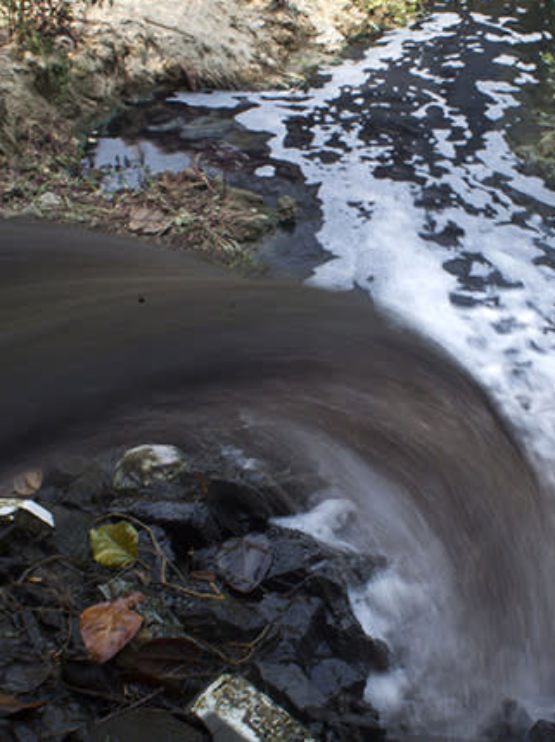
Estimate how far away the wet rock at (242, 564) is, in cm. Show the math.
Endpoints: (210, 563), (272, 562)
Real span ≈ 20.5 cm
Span in the image = √((272 - 210)² + (563 - 562)²) = 62 px
Focal length ≈ 770 px
Depth = focal length × real span / span in the image = 770 × 20.5 / 62 = 254.6 cm
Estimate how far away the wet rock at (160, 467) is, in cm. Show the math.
Endpoints: (111, 478), (198, 482)
Real span ≈ 32.1 cm
Span in the image = √((198 - 111)² + (482 - 478)²) = 87 px
Depth = focal length × real span / span in the image = 770 × 32.1 / 87 = 284.1 cm
